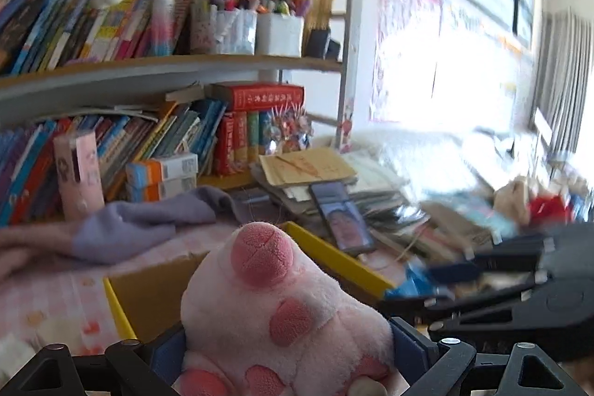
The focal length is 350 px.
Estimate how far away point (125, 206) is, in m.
0.550
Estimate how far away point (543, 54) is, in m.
2.344
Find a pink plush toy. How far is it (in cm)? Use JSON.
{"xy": [274, 335], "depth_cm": 11.5}
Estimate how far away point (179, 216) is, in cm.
61.3
